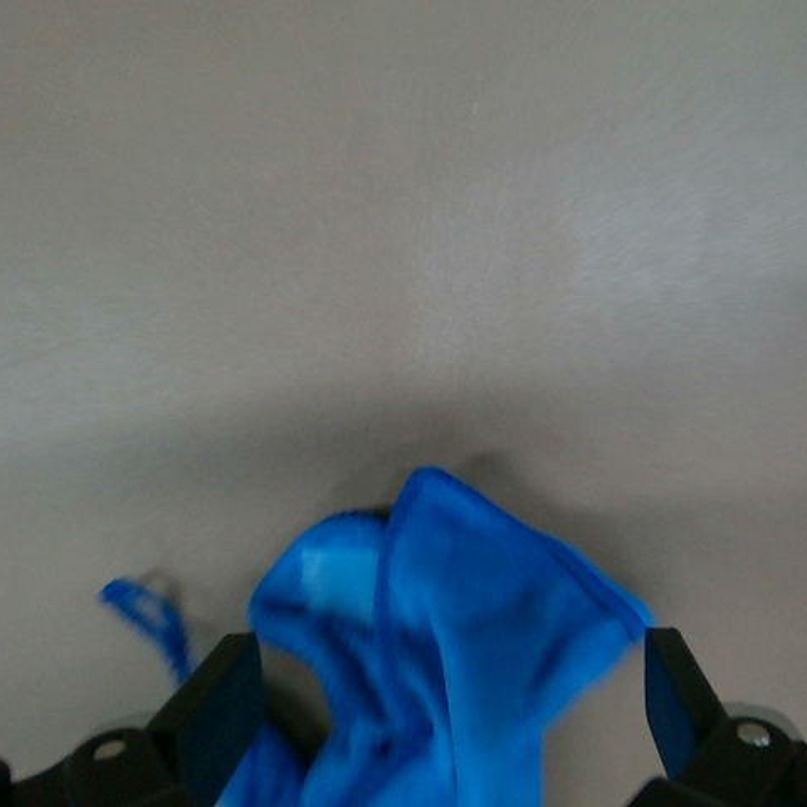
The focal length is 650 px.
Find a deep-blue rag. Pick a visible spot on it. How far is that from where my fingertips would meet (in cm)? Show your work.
Where the fingertips would meet: at (454, 643), depth ≈ 16.4 cm
Deep-blue rag: at (449, 626), depth ≈ 19.5 cm
Forward = object depth − fingertip depth = 19.5 − 16.4 = 3.1 cm
Right of the fingertips ≈ -0.3 cm
Down from the fingertips ≈ 0.6 cm
Distance = √(forward² + right² + down²) = √(3.1² + (-0.3)² + 0.6²) = 3.2 cm
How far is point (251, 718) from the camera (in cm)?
14.3
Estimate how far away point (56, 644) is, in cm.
22.6
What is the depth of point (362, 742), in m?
0.205
